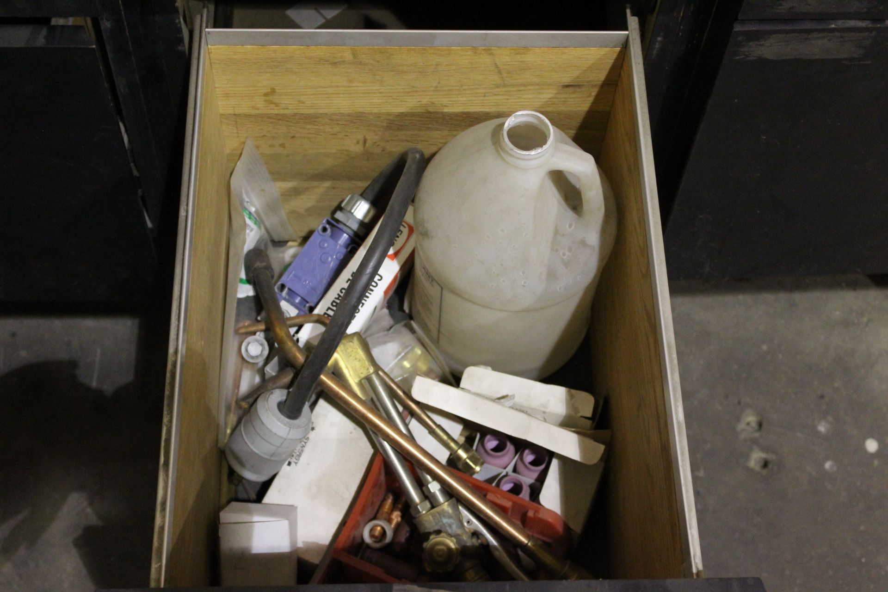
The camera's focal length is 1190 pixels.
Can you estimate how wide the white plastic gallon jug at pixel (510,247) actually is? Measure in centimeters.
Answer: Looks like 15.4 cm.
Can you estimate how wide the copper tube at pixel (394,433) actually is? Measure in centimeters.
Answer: Looks like 1.4 cm.
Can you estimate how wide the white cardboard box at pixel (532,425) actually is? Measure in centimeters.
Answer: Looks like 10.0 cm.
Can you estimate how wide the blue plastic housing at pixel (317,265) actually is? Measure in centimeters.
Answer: Looks like 4.1 cm.
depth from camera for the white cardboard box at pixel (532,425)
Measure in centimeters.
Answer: It's roughly 101.6 cm from the lens.
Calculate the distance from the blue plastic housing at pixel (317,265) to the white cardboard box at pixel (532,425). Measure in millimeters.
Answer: About 253 mm.
